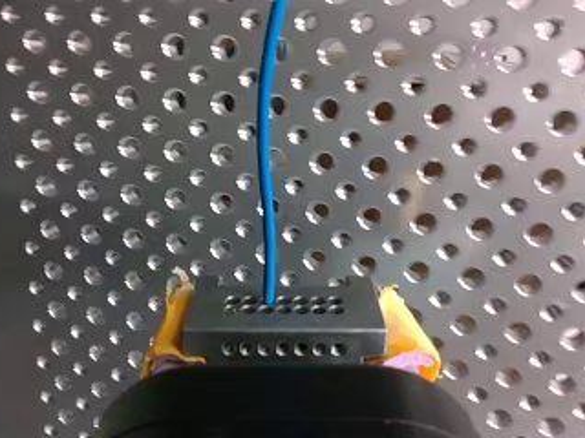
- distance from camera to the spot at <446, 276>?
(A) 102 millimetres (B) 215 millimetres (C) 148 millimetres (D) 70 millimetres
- (B) 215 millimetres
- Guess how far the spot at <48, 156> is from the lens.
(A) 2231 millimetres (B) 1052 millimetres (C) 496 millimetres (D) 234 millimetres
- (D) 234 millimetres
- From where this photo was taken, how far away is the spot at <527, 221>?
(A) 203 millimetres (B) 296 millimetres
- (A) 203 millimetres
